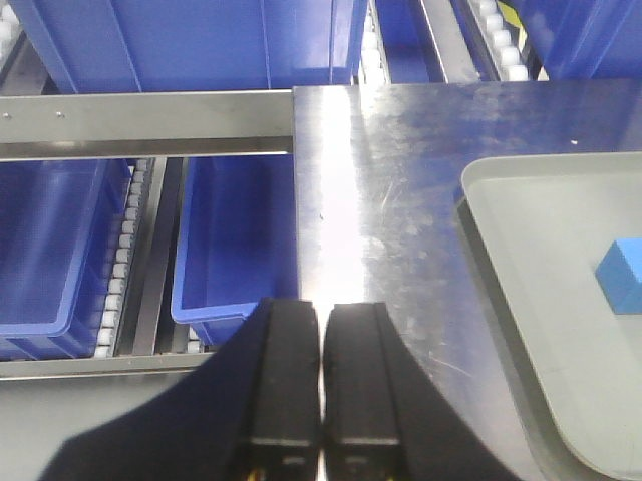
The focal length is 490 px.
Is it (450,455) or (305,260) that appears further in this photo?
(305,260)

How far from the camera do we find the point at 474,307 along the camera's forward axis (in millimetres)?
328

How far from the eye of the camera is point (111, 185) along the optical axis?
1.004 metres

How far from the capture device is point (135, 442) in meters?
0.065

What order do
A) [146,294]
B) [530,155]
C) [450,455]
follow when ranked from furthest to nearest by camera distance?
[146,294] → [530,155] → [450,455]

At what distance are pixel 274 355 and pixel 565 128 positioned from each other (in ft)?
1.457

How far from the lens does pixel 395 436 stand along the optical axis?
0.245 ft

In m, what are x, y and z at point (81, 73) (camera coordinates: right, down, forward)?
(-0.233, -0.147, 0.503)

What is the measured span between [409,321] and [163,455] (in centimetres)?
27.3

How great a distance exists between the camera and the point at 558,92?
493mm

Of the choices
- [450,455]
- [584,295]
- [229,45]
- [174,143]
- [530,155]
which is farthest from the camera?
[174,143]

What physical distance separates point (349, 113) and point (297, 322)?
385 mm

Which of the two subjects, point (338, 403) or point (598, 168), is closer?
point (338, 403)

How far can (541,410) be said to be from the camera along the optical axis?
282 mm

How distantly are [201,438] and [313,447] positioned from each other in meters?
0.017

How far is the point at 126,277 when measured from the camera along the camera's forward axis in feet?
3.252

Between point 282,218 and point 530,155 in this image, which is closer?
point 530,155

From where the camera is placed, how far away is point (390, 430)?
76mm

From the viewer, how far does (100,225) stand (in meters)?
0.939

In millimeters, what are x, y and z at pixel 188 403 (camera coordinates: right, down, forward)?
(-19, 28, 76)

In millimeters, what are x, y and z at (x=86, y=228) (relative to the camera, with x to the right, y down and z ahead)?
(-399, 16, 880)

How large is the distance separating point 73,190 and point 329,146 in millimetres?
856

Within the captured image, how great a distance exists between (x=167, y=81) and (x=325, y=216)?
0.252 meters
